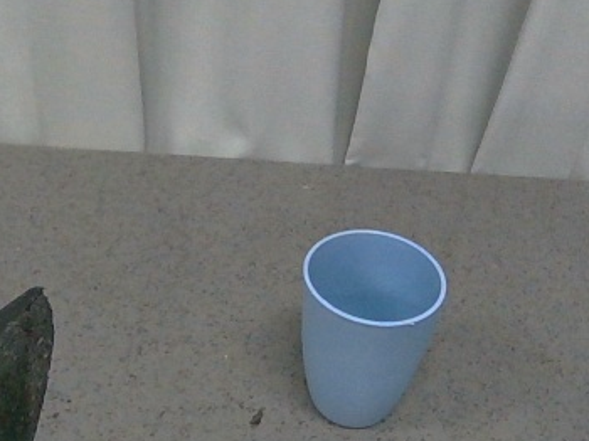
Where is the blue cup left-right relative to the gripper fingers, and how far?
From here, 46 millimeters to the right.

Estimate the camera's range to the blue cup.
Looks like 343 millimeters.

